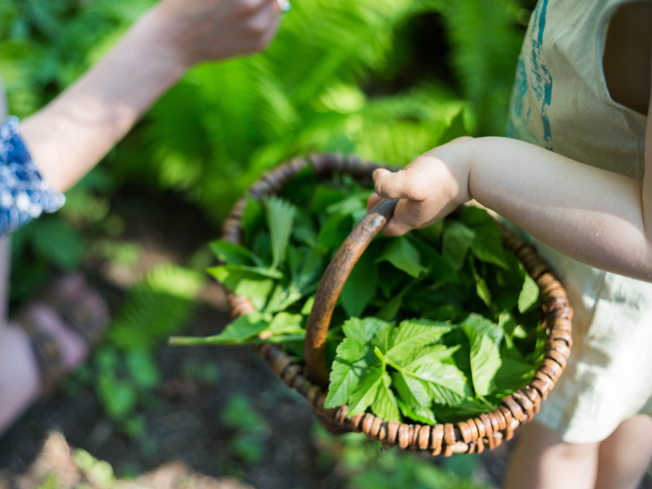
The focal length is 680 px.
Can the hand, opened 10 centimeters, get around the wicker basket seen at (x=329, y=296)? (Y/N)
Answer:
N
